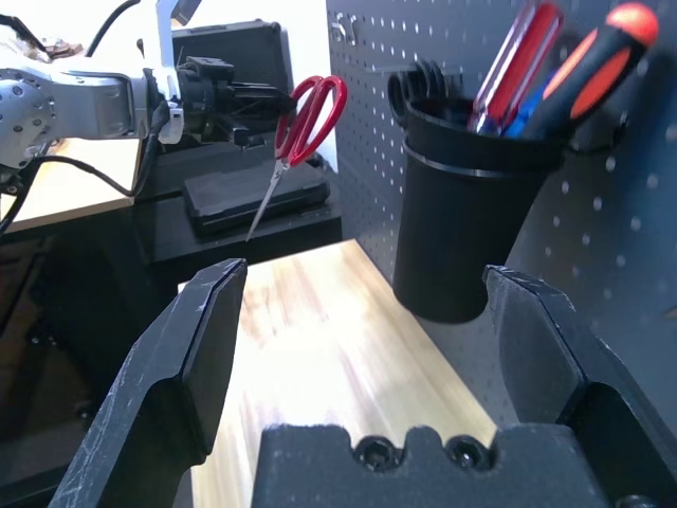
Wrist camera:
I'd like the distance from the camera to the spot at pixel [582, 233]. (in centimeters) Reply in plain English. The camera is separated from the spot at pixel [582, 233] by 25.4 cm.
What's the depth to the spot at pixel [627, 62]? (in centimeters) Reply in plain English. The spot at pixel [627, 62] appears at a camera distance of 17.6 cm.
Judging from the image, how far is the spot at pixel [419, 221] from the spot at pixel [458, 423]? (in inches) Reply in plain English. The Euclidean distance from the spot at pixel [419, 221] to the spot at pixel [458, 423] measures 10.8 in.
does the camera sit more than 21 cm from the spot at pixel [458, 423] Yes
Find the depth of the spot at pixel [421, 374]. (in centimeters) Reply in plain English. Relative to the camera, the spot at pixel [421, 374] sits at a depth of 46.4 cm.
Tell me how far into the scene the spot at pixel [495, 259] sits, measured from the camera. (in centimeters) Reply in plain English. The distance between the lens and the spot at pixel [495, 259] is 22.6 cm.
